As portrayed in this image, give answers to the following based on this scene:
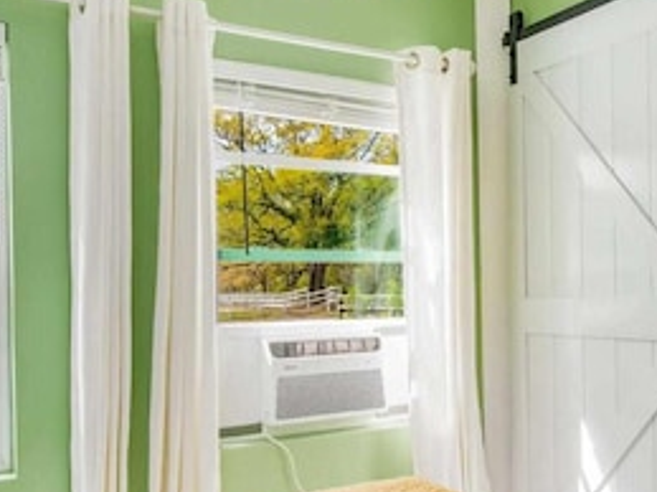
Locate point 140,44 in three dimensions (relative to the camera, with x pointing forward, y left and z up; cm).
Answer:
(264, 60, 66)

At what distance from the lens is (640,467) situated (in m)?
2.56

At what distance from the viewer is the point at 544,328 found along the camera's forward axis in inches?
119

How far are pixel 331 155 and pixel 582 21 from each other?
1.09m

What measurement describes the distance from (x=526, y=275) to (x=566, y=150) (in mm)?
549

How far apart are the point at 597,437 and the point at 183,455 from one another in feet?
4.83

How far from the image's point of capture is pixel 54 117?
8.25ft

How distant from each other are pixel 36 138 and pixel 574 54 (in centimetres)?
190

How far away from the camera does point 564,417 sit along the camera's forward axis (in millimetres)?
2911

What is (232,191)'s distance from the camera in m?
2.85

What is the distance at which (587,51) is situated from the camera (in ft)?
9.19

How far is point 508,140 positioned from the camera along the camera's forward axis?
10.6 feet

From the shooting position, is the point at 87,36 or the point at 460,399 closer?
the point at 87,36

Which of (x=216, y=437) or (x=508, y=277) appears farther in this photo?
(x=508, y=277)

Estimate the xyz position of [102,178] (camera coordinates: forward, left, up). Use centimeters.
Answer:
(244, 66, 20)

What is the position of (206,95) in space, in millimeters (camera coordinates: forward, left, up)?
(2592, 381, 490)

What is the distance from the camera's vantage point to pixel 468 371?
295 centimetres

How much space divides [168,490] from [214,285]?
0.65 metres

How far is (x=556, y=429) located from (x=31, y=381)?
1.89 metres

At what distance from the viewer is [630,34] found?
260cm

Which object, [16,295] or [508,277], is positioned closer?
[16,295]
